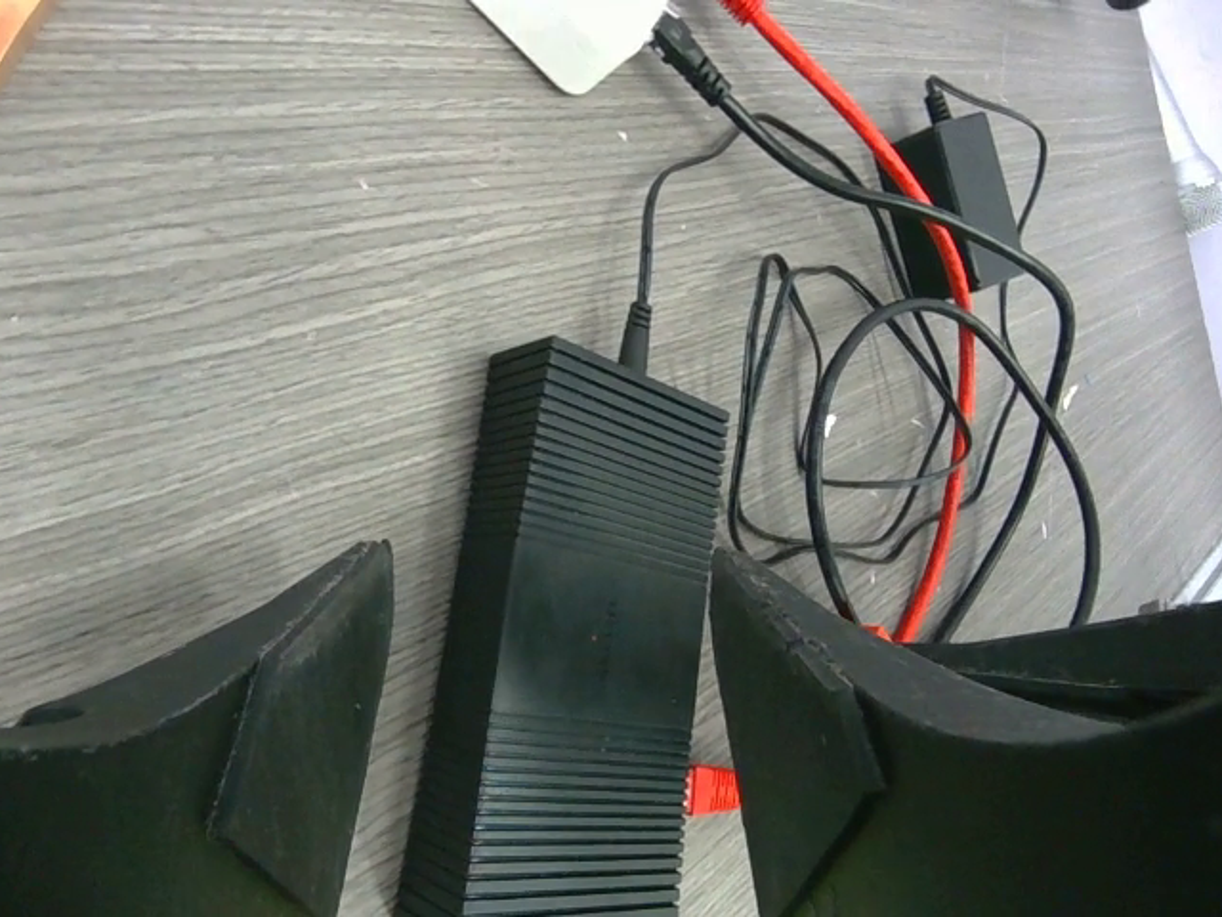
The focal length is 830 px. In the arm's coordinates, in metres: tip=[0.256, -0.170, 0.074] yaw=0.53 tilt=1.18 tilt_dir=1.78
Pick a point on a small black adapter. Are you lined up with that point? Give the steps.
Small black adapter: pixel (953, 161)
Spot straight below the gripper: (395, 578)
Gap right in the image ≈ 0.223 m
Gap up in the image ≈ 0.174 m
Image right, in the arm's axes = (cos(yaw), sin(yaw)) = (cos(0.53), sin(0.53)) = (0.863, 0.506)
Image up, in the arm's axes = (-sin(yaw), cos(yaw)) = (-0.506, 0.863)
Move = gap right × image right + gap up × image up = 0.223 × (0.863, 0.506) + 0.174 × (-0.506, 0.863) = (0.104, 0.263) m
Target = tip + move = (0.256, -0.170) + (0.104, 0.263) = (0.360, 0.093) m
Distance to move = √(0.104² + 0.263²) = 0.283 m
Lined up (within 0.02 m)? 0.283 ≥ 0.02, so no
